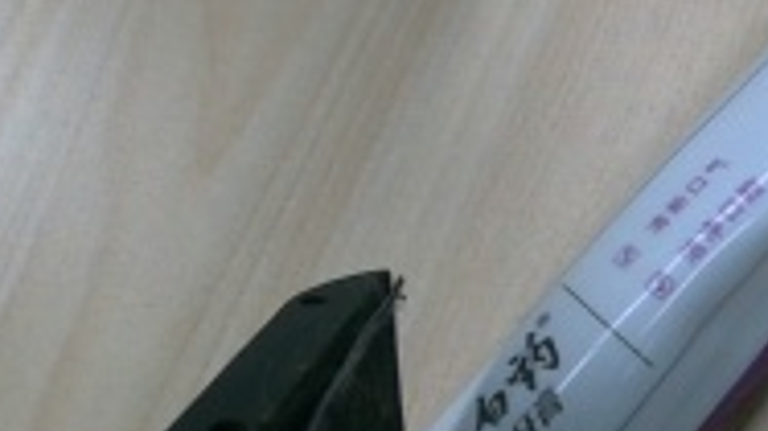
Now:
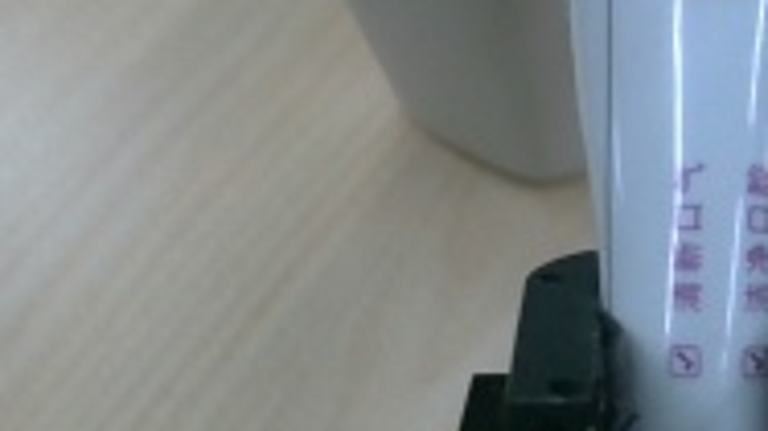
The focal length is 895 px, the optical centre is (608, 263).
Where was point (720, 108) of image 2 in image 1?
moved
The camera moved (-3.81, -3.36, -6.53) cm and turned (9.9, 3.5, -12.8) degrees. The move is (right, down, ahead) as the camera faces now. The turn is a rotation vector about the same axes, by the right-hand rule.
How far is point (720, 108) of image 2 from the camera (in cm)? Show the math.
In image 1: it moved, so can't triangulate
Depth ≈ 7.8 cm
